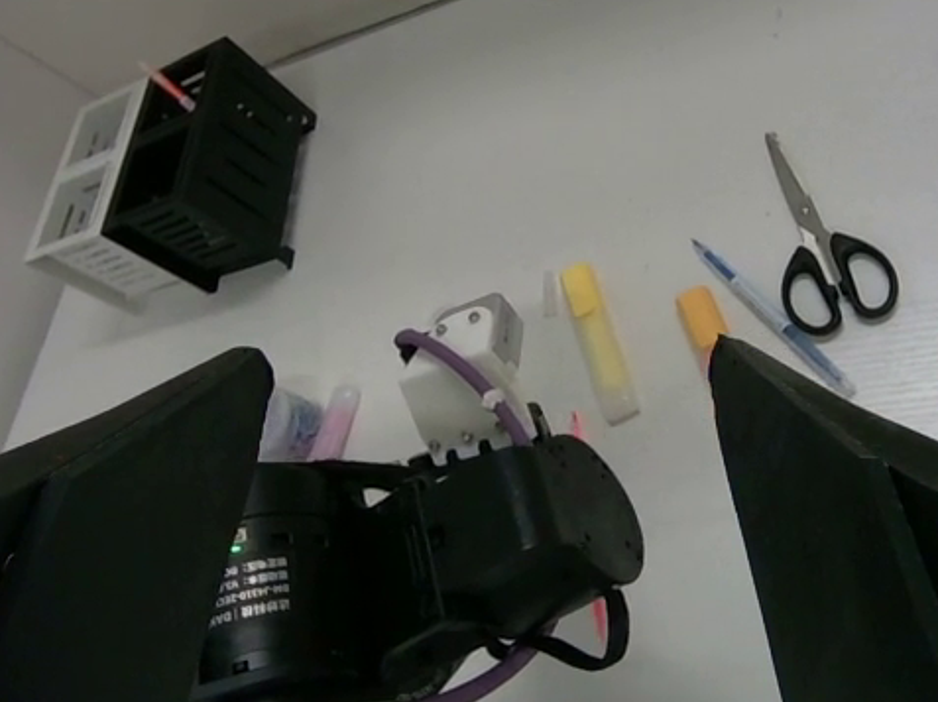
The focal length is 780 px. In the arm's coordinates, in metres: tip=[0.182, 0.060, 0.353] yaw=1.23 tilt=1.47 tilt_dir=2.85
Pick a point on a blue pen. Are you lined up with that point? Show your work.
Blue pen: pixel (740, 288)
Where the gripper would land if lowered vertically: (822, 610)
Offset right in the image ~ -0.008 m
Offset up in the image ~ 0.189 m
Image right, in the arm's axes = (cos(yaw), sin(yaw)) = (cos(1.23), sin(1.23)) = (0.334, 0.942)
Image up, in the arm's axes = (-sin(yaw), cos(yaw)) = (-0.942, 0.334)
Move = offset right * image right + offset up * image up = -0.008 * (0.334, 0.942) + 0.189 * (-0.942, 0.334) = (-0.181, 0.056) m
Target = tip + move = (0.182, 0.060) + (-0.181, 0.056) = (0.001, 0.116) m
Distance to move = sqrt((-0.181)**2 + 0.056**2) = 0.189 m
Lined up (within 0.02 m)? 0.189 >= 0.02, so no
